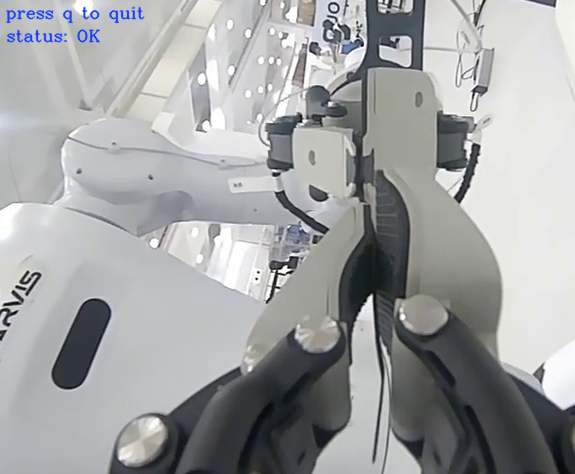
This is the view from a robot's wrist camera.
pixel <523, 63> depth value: 2.113 meters
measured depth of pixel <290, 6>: 6.165 meters
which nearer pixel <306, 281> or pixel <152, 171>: Pixel <306, 281>
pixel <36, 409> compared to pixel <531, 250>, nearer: Pixel <36, 409>
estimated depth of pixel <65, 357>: 0.356 meters
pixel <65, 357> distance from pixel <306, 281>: 0.303 meters
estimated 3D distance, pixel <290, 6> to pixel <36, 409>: 6.677 meters
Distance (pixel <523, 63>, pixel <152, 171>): 2.210 meters
